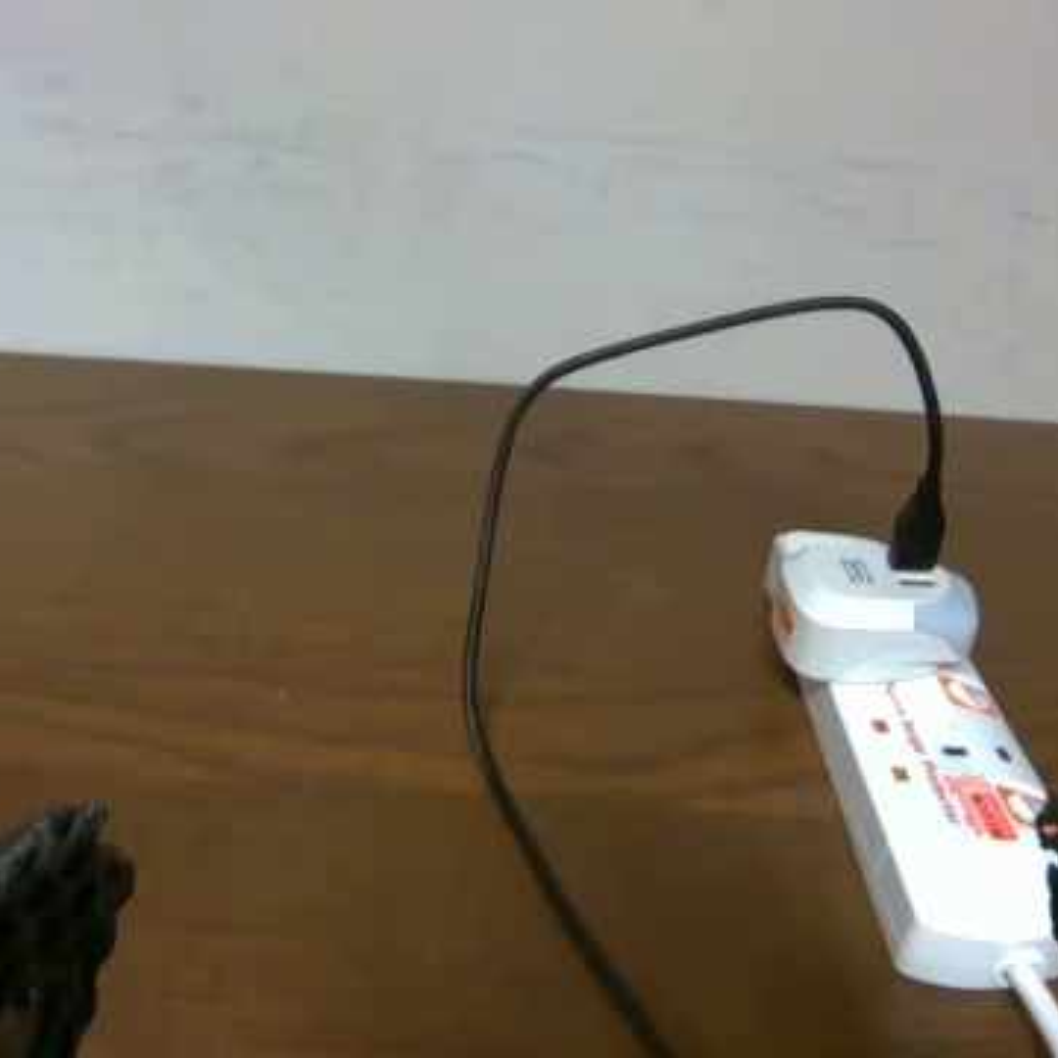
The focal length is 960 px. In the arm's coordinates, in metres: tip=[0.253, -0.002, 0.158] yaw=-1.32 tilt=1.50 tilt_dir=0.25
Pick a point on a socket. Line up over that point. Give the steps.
Socket: pixel (933, 747)
Where the gripper would land: below the picture
Error right in the picture ≈ 0.133 m
Error up in the picture ≈ 0.173 m
Picture right, in the arm's axes = (cos(yaw), sin(yaw)) = (cos(-1.32), sin(-1.32)) = (0.248, -0.969)
Picture up, in the arm's axes = (-sin(yaw), cos(yaw)) = (0.969, 0.248)
Move = error right * picture right + error up * picture up = 0.133 * (0.248, -0.969) + 0.173 * (0.969, 0.248) = (0.201, -0.086) m
Goal = tip + move = (0.253, -0.002) + (0.201, -0.086) = (0.454, -0.088) m
Length of the move = sqrt(0.201^2 + (-0.086)^2) = 0.219 m
Already lined up (within 0.02 m)? 0.219 >= 0.02, so no
